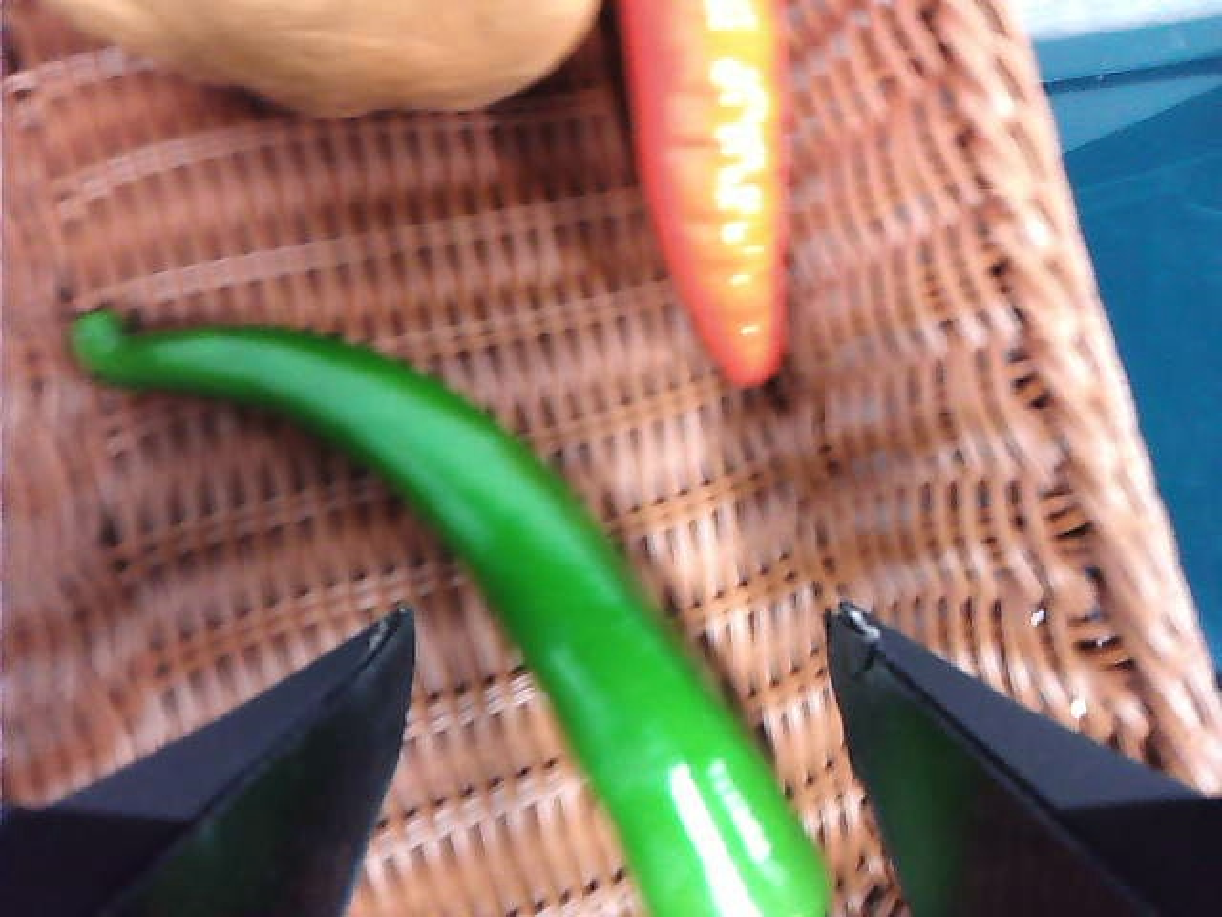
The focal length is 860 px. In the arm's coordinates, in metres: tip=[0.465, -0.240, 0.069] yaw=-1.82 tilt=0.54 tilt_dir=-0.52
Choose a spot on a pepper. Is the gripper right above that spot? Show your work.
Pepper: at (556, 575)
Going straight down, the gripper lands at: (614, 632)
Error right in the picture ≈ -0.010 m
Error up in the picture ≈ 0.010 m
Picture right, in the arm's axes = (cos(yaw), sin(yaw)) = (cos(-1.82), sin(-1.82)) = (-0.247, -0.969)
Picture up, in the arm's axes = (-sin(yaw), cos(yaw)) = (0.969, -0.247)
Move = error right × picture right + error up × picture up = -0.010 × (-0.247, -0.969) + 0.010 × (0.969, -0.247) = (0.012, 0.007) m
Target = tip + move = (0.465, -0.240) + (0.012, 0.007) = (0.477, -0.233) m
Distance to move = √(0.012² + 0.007²) = 0.014 m
Lined up (within 0.02 m)? 0.014 < 0.02, so yes
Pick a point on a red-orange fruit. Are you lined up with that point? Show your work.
Red-orange fruit: at (716, 172)
Going straight down, the gripper lands at: (614, 632)
Error right in the picture ≈ 0.019 m
Error up in the picture ≈ 0.081 m
Picture right, in the arm's axes = (cos(yaw), sin(yaw)) = (cos(-1.82), sin(-1.82)) = (-0.247, -0.969)
Picture up, in the arm's axes = (-sin(yaw), cos(yaw)) = (0.969, -0.247)
Move = error right × picture right + error up × picture up = 0.019 × (-0.247, -0.969) + 0.081 × (0.969, -0.247) = (0.074, -0.038) m
Target = tip + move = (0.465, -0.240) + (0.074, -0.038) = (0.539, -0.278) m
Distance to move = √(0.074² + (-0.038)²) = 0.083 m
Lined up (within 0.02 m)? 0.083 ≥ 0.02, so no
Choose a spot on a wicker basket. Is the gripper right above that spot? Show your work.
Wicker basket: at (900, 438)
Going straight down, the gripper lands at: (614, 632)
Error right in the picture ≈ 0.056 m
Error up in the picture ≈ 0.035 m
Picture right, in the arm's axes = (cos(yaw), sin(yaw)) = (cos(-1.82), sin(-1.82)) = (-0.247, -0.969)
Picture up, in the arm's axes = (-sin(yaw), cos(yaw)) = (0.969, -0.247)
Move = error right × picture right + error up × picture up = 0.056 × (-0.247, -0.969) + 0.035 × (0.969, -0.247) = (0.020, -0.063) m
Target = tip + move = (0.465, -0.240) + (0.020, -0.063) = (0.485, -0.303) m
Distance to move = √(0.020² + (-0.063)²) = 0.066 m
Lined up (within 0.02 m)? 0.066 ≥ 0.02, so no
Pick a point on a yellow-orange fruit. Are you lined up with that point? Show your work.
Yellow-orange fruit: at (344, 48)
Going straight down, the gripper lands at: (614, 632)
Error right in the picture ≈ -0.044 m
Error up in the picture ≈ 0.093 m
Picture right, in the arm's axes = (cos(yaw), sin(yaw)) = (cos(-1.82), sin(-1.82)) = (-0.247, -0.969)
Picture up, in the arm's axes = (-sin(yaw), cos(yaw)) = (0.969, -0.247)
Move = error right × picture right + error up × picture up = -0.044 × (-0.247, -0.969) + 0.093 × (0.969, -0.247) = (0.101, 0.020) m
Target = tip + move = (0.465, -0.240) + (0.101, 0.020) = (0.566, -0.220) m
Distance to move = √(0.101² + 0.020²) = 0.103 m
Lined up (within 0.02 m)? 0.103 ≥ 0.02, so no
